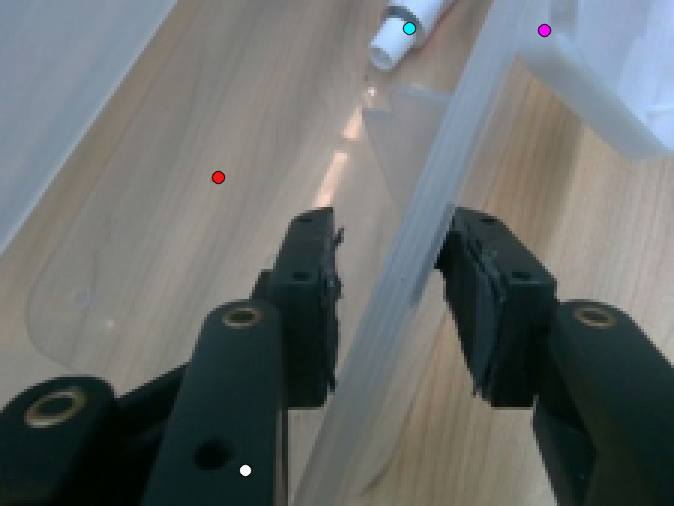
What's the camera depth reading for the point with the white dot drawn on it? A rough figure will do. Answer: 49 mm
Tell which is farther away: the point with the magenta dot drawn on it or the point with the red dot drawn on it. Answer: The point with the red dot drawn on it
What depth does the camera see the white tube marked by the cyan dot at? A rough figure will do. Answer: 185 mm
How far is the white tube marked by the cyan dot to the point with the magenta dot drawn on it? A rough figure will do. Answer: 106 mm
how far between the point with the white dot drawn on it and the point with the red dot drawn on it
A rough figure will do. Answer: 173 mm
